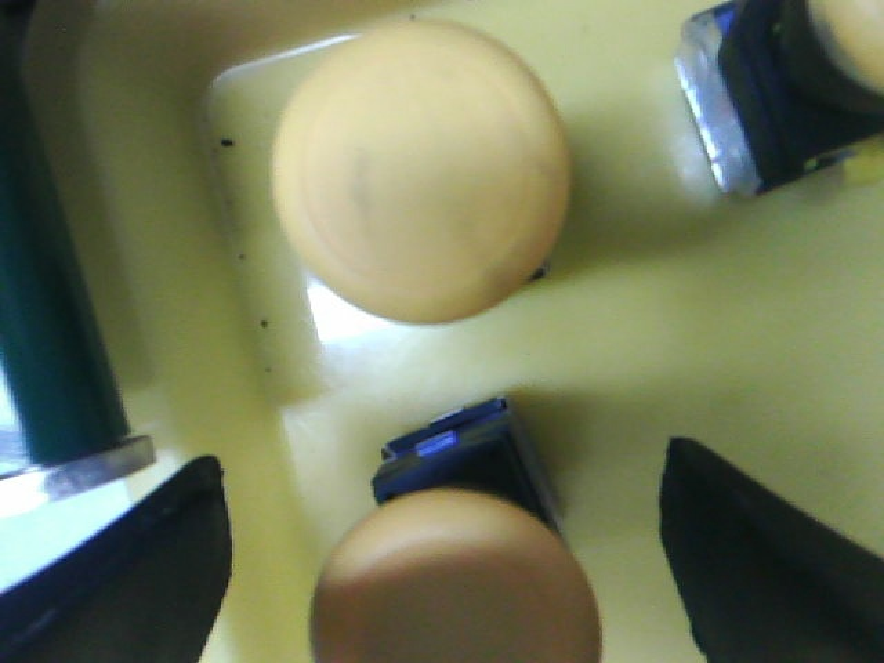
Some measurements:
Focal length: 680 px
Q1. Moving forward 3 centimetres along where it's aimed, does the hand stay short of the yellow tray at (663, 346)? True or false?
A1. True.

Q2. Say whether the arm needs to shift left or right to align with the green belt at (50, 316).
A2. Left.

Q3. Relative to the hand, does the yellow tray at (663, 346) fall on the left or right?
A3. Right.

